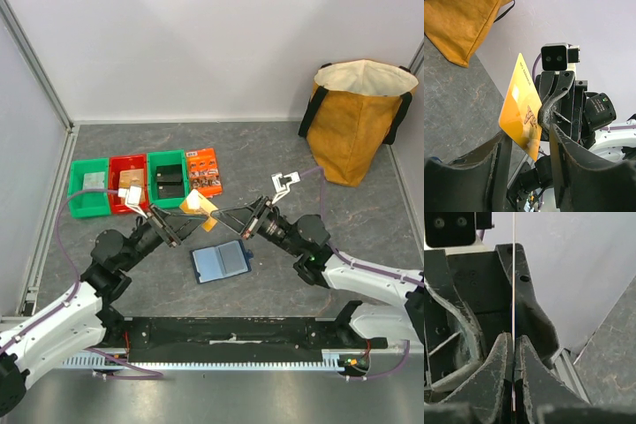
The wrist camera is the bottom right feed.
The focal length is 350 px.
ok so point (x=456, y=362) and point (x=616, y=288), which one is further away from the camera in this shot The more distant is point (x=616, y=288).
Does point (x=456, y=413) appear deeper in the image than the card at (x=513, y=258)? No
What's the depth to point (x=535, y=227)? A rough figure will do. I'd estimate 689 millimeters.
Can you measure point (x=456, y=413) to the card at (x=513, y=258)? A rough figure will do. My estimate is 226 millimeters.
